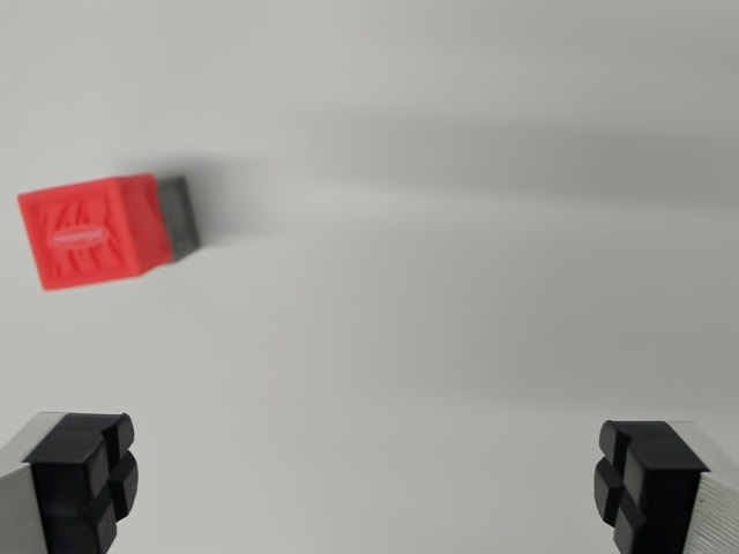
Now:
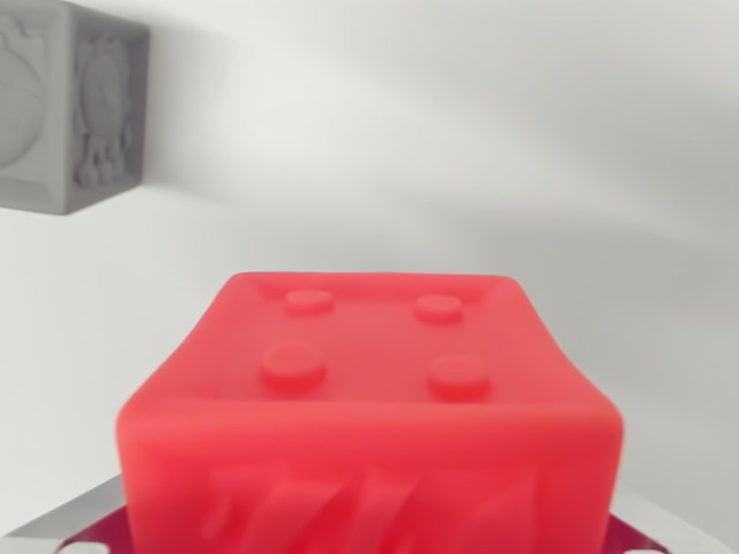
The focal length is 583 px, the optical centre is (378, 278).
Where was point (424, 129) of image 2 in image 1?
[321, 179]
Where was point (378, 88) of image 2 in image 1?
[293, 167]
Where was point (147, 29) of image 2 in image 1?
[182, 176]
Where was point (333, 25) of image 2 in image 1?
[263, 147]
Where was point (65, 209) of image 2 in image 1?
[173, 260]
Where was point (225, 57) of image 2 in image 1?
[220, 177]
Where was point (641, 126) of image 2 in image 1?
[421, 144]
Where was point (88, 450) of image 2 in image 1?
[211, 394]
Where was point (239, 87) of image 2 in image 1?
[230, 188]
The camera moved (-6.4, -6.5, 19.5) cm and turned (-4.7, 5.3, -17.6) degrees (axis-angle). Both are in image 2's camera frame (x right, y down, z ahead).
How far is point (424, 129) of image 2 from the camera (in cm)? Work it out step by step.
In image 1: (321, 179)
Lens distortion: small
Corrected for the turn = (321, 179) rotated by (4.7, -5.3, 17.6) degrees = (306, 107)
Disparity in x = 306 − 424 = -118 px
Pixels from centre = 306 − 378 = -72 px
Depth = (focal length × move right − pixels from centre × move ahead) ÷ disparity = (583 × (-6.4) − (-72) × 19.5) ÷ (-118) = (-3731.2 − (-1404)) ÷ (-118) = -2327.2 ÷ (-118) = 19.7 cm
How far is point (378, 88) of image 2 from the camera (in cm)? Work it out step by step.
In image 1: (293, 167)
Lens distortion: small
Corrected for the turn = (293, 167) rotated by (4.7, -5.3, 17.6) degrees = (282, 85)
Disparity in x = 282 − 378 = -96 px
Pixels from centre = 282 − 378 = -96 px
Depth = (focal length × move right − pixels from centre × move ahead) ÷ disparity = (583 × (-6.4) − (-96) × 19.5) ÷ (-96) = (-3731.2 − (-1872)) ÷ (-96) = -1859.2 ÷ (-96) = 19.4 cm
